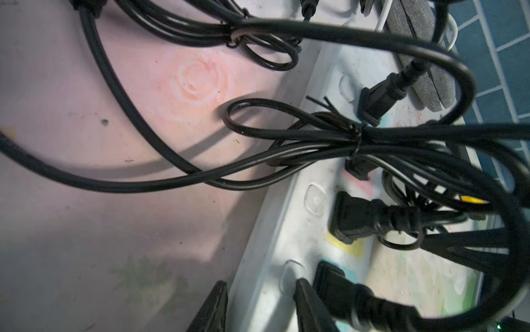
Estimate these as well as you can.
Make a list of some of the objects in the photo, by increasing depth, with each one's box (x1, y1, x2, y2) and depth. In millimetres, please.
- black power cable: [116, 0, 301, 71]; 94 mm
- black power plug: [344, 157, 378, 181]; 116 mm
- black power plug: [357, 60, 430, 126]; 124 mm
- gray fabric object: [386, 0, 456, 112]; 202 mm

